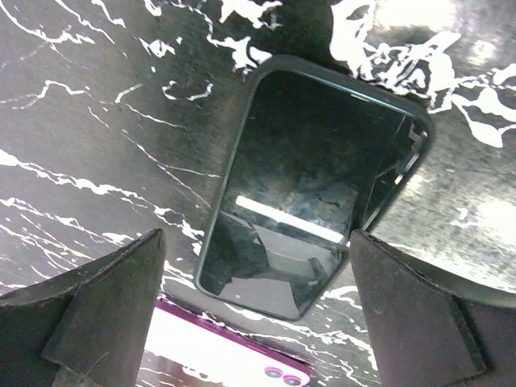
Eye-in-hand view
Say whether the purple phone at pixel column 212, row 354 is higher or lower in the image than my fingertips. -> The purple phone at pixel column 212, row 354 is lower in the image.
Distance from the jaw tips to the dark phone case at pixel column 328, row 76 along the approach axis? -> About 1.0 inches along the axis.
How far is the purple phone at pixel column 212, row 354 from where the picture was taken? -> The camera is 10.1 inches from the purple phone at pixel column 212, row 354.
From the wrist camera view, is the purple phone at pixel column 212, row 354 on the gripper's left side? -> Yes
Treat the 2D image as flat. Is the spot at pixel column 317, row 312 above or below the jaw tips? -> In the 2D image, the spot at pixel column 317, row 312 is below the jaw tips.
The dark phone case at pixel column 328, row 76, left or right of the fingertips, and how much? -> Estimate: 1.0 inches right.
